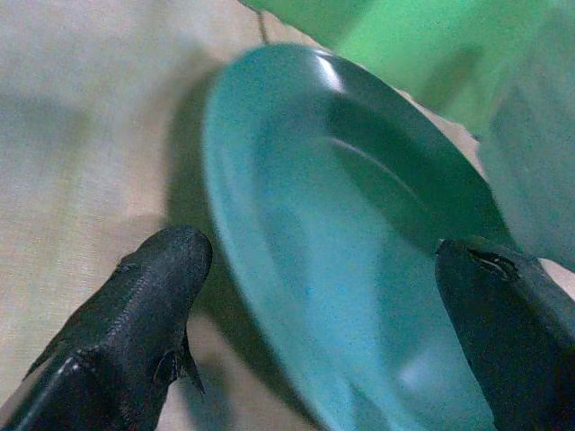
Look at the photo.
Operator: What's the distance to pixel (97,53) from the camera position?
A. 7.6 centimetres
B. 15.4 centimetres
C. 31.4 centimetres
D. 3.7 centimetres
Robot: B. 15.4 centimetres
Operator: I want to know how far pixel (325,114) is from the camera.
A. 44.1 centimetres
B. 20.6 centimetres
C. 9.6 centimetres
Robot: B. 20.6 centimetres
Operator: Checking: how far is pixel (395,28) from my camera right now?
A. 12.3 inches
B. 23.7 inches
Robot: A. 12.3 inches
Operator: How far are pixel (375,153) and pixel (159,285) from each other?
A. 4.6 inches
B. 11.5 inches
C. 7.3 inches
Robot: C. 7.3 inches
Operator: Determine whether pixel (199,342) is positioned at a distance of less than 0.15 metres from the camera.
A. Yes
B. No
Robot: A. Yes
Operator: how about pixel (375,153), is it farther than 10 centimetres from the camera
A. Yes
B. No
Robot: A. Yes
